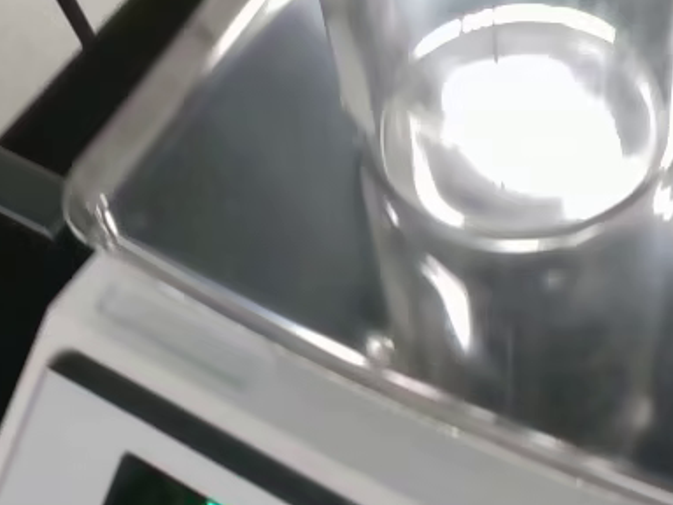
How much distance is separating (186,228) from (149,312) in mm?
18

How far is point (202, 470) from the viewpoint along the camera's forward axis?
0.200 meters

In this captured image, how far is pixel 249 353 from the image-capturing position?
204 millimetres

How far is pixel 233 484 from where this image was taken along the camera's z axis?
0.646 feet

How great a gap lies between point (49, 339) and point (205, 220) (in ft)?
0.131

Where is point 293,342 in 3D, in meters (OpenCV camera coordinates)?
(-0.008, 0.017, 0.201)

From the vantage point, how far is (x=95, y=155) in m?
0.215

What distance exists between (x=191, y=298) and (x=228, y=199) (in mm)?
23

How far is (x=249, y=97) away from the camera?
229mm

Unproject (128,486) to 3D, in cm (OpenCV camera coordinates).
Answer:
(-4.0, 4.5, 20.5)

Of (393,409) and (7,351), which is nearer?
(393,409)

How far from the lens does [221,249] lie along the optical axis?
0.683 feet

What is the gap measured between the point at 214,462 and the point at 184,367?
0.019 m

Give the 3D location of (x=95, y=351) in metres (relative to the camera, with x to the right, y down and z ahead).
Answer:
(-0.047, 0.020, 0.211)

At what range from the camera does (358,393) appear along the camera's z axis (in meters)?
0.199

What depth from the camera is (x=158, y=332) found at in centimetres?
21.0

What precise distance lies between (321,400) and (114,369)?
0.138ft

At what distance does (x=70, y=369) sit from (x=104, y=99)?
13.2cm

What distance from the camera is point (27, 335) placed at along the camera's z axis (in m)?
0.278
